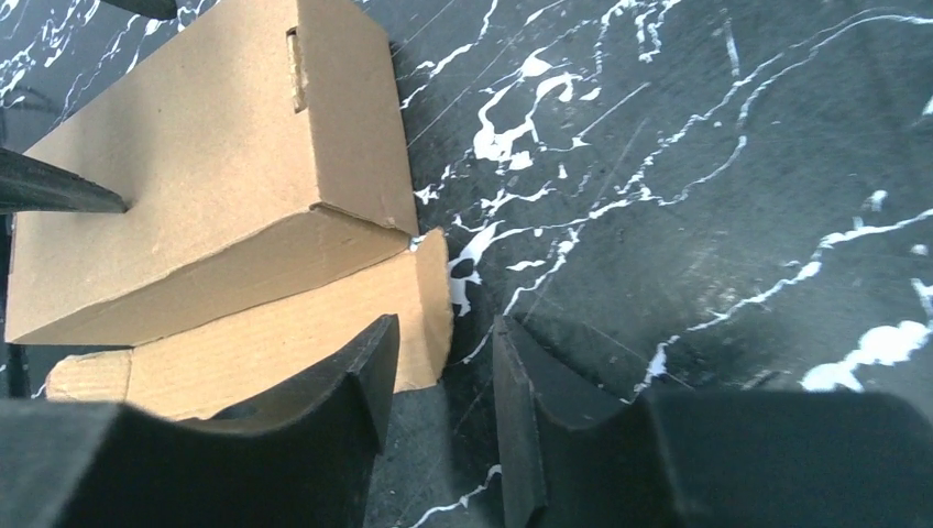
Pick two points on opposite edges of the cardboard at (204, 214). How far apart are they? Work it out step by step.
Actual size ~ 10.4 cm
Endpoints: (153, 55), (236, 311)
Size in the image = sqrt((236 - 153)**2 + (311 - 55)**2) = 269 px
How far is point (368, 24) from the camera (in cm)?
18.2
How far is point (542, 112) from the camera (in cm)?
16.1
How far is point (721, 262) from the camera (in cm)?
13.0
